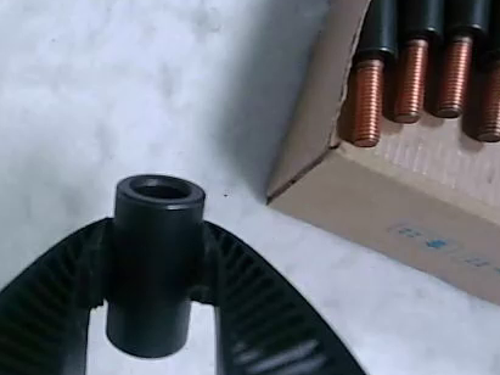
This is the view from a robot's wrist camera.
1. Is the black sleeve's width under 50 millimeters? True or false?
true
2. In this picture, how far from the camera is the black sleeve, in millimeters? Tell me briefly.
Along the camera's viewing axis, the black sleeve is 120 millimeters out.
